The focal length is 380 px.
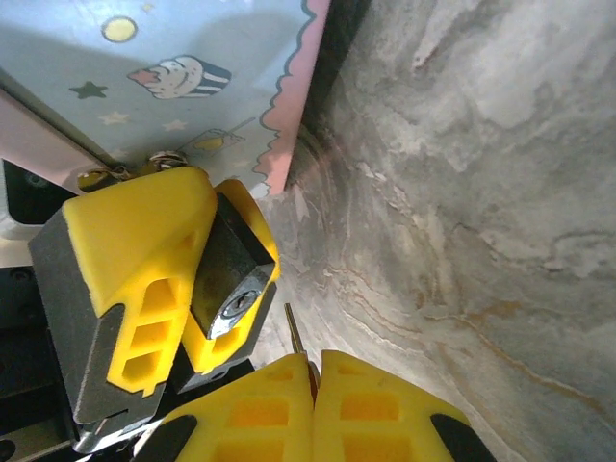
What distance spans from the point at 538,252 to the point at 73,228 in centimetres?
9.9

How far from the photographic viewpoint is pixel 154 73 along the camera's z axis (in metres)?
0.073

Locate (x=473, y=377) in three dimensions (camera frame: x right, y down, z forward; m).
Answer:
(0.033, 0.030, 0.075)

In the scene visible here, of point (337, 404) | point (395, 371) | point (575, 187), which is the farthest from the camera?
point (395, 371)

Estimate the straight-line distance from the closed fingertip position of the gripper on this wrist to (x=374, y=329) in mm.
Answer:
34

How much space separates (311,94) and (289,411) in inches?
4.10

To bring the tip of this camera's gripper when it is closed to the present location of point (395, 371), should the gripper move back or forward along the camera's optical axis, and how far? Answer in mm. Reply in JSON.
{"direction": "forward", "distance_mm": 18}

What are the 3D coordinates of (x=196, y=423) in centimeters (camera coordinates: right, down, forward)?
(-1.9, 3.2, 6.2)

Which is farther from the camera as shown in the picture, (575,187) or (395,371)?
(395,371)

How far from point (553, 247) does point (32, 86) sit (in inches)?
3.56

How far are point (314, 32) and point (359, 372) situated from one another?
0.072 metres

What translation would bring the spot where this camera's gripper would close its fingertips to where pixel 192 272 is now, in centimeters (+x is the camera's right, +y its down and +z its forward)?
(-3.2, -2.4, 0.7)

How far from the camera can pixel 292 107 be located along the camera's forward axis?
4.09 inches

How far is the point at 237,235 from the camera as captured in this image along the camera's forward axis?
9.8 cm

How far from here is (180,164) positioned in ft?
0.344

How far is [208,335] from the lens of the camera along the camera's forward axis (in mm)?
106

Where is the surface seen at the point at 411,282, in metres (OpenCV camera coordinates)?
(0.025, 0.012, 0.092)

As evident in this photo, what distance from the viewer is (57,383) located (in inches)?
4.70

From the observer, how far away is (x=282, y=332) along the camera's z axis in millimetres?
326

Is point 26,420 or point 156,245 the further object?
point 26,420

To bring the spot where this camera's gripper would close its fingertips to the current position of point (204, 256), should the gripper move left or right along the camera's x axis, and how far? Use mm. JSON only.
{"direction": "left", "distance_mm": 30}

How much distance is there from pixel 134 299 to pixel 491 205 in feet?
0.262

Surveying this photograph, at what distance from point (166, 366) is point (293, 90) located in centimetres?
8.6

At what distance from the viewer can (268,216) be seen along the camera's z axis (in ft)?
0.882

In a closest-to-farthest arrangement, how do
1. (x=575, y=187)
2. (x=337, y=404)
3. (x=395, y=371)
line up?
(x=575, y=187) < (x=337, y=404) < (x=395, y=371)

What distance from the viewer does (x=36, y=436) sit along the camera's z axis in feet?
0.368

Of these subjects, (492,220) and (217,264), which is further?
(217,264)
